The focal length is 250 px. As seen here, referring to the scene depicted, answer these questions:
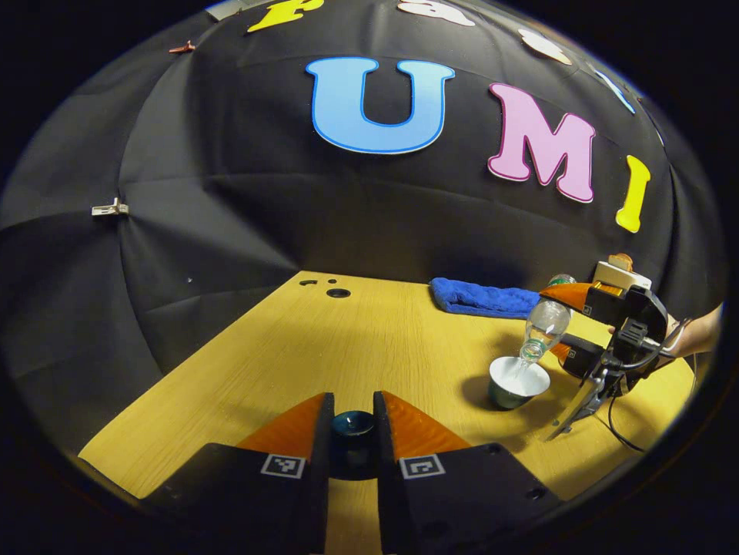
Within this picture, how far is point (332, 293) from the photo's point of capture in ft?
1.98

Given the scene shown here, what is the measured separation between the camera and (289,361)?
0.30m

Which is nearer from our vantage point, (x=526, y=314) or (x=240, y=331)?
(x=240, y=331)

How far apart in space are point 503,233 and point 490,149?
24.6cm

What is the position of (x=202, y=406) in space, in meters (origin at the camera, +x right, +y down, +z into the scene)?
(-0.171, 0.152, 0.182)

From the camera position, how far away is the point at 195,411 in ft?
0.56

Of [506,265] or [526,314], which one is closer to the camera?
[526,314]

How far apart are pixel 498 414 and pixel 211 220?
2.477 feet

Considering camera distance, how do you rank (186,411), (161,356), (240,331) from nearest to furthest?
(186,411), (240,331), (161,356)

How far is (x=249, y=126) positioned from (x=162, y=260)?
17.70 inches

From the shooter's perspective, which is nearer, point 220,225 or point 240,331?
point 240,331

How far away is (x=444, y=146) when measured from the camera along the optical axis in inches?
18.83

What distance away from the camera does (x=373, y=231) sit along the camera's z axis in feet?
2.03

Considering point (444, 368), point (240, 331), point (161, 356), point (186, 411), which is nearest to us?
point (186, 411)

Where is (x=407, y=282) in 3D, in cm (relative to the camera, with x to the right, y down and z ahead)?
(10.9, 1.6, 70.7)

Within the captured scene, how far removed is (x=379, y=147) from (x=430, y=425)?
55.8cm

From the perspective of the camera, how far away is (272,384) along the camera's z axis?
250 mm

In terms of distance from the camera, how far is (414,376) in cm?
30.3

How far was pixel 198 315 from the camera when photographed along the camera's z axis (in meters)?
0.58

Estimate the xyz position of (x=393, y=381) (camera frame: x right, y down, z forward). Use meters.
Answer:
(0.032, 0.147, 0.289)

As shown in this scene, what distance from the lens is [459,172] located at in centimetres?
50.8

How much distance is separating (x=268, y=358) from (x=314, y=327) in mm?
128

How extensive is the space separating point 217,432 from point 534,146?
0.81 meters
